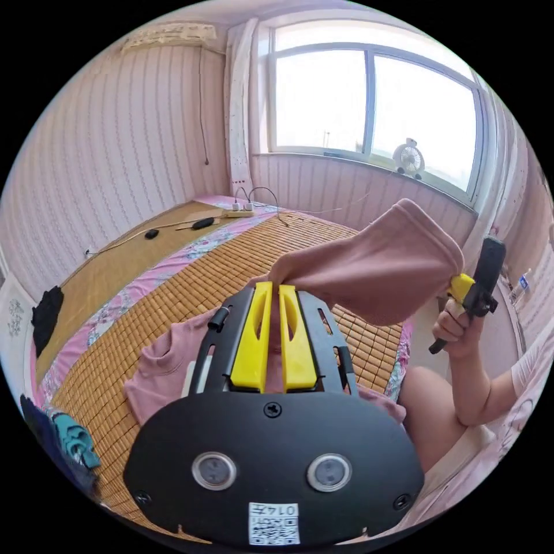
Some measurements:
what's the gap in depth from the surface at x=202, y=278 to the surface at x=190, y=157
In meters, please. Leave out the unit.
0.67

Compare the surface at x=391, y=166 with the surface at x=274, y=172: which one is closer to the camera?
surface at x=391, y=166

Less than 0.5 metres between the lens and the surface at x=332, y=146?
no

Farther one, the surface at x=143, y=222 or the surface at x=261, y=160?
surface at x=261, y=160

